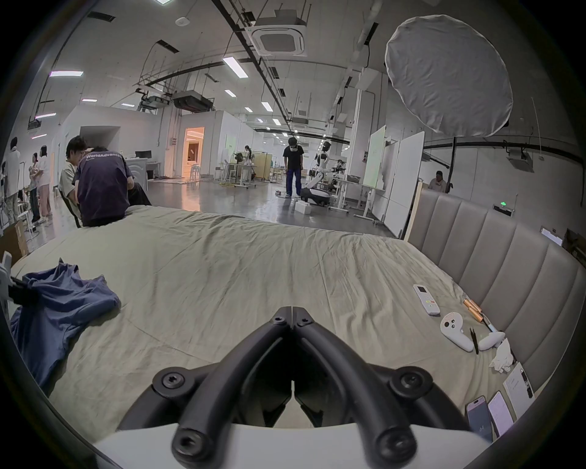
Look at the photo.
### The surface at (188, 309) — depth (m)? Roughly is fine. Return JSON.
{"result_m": 0.31}

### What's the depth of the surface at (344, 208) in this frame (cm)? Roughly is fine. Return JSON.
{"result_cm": 421}

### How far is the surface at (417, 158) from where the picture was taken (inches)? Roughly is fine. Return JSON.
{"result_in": 77}

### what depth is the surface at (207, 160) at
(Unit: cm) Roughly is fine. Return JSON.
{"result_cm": 588}

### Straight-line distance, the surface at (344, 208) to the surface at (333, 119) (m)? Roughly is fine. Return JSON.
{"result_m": 4.30}

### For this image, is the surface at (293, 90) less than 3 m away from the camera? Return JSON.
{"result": false}

